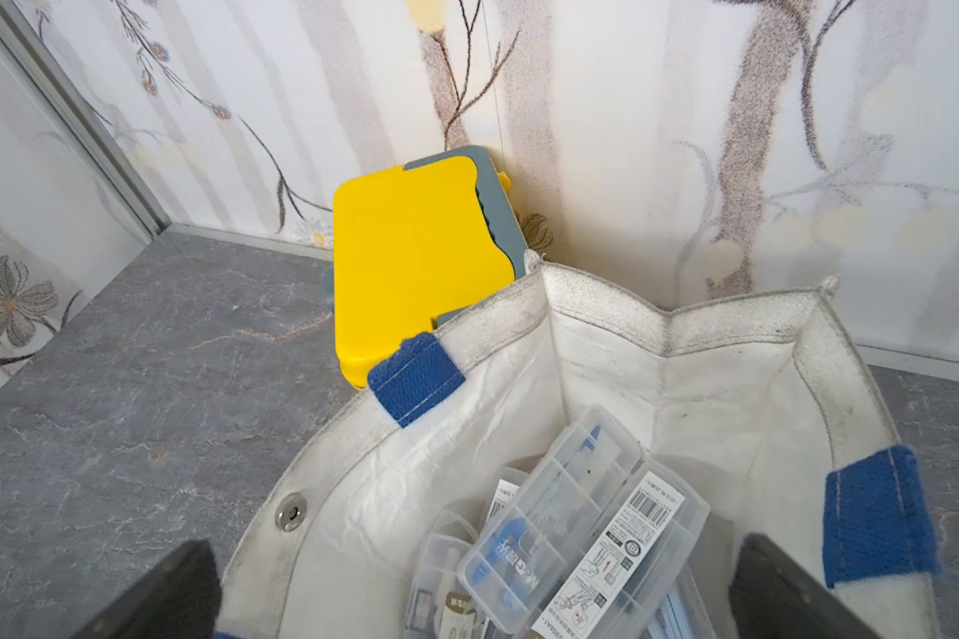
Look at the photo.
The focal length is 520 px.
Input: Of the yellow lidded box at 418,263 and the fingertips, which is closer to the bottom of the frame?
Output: The fingertips are closer to the bottom edge than the yellow lidded box at 418,263.
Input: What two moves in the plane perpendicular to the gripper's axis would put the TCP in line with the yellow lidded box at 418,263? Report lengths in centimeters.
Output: It's 3.9 cm to the left and 8.6 cm down in the gripper's frame.
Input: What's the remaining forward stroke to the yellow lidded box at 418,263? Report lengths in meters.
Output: 0.311 m forward.
